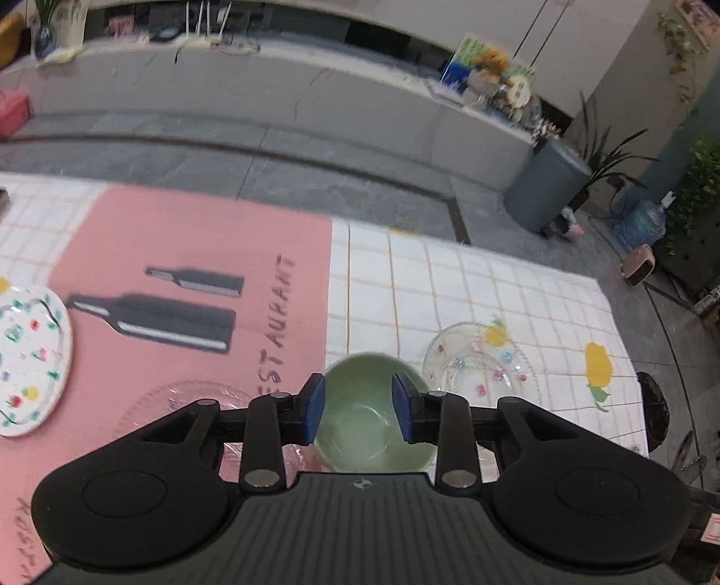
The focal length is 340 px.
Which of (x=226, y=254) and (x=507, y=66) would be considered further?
(x=507, y=66)

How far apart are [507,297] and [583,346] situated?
15.5 centimetres

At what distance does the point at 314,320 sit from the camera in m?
0.307

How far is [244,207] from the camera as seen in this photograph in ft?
1.198

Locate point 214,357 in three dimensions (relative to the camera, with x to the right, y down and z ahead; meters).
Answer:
(-0.121, 0.046, 0.256)

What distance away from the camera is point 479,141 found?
49.14 inches

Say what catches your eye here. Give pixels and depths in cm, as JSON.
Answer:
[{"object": "smooth green bowl", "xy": [376, 421], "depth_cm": 25.6}]

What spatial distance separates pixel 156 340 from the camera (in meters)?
0.245

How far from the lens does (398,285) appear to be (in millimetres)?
364

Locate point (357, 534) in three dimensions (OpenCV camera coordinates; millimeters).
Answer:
(0, 38, 45)

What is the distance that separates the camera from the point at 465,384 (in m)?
0.319

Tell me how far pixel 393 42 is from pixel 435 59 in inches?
8.07

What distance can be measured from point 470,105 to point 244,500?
1.516 m

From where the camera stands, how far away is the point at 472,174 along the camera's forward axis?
4.569 ft

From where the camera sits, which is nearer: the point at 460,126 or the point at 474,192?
the point at 460,126

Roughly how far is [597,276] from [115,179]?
2.096 m

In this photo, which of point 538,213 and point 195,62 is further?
point 538,213

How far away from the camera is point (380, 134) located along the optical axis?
4.104ft
